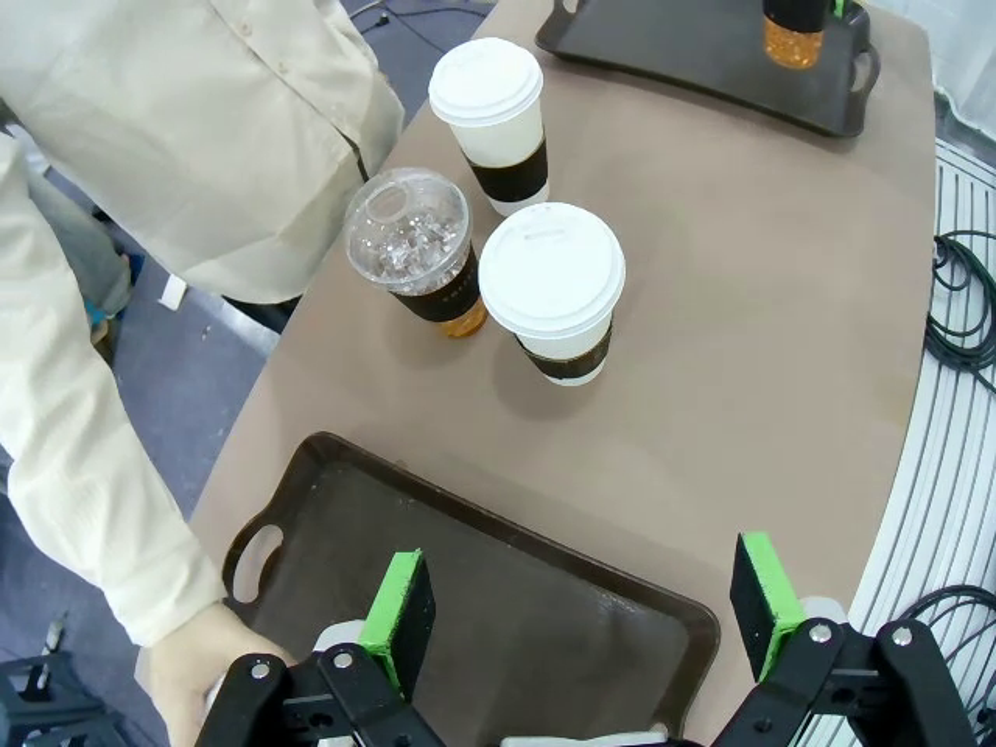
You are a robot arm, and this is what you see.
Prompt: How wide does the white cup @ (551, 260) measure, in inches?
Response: 3.3

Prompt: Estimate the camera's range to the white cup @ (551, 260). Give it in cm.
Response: 33.2

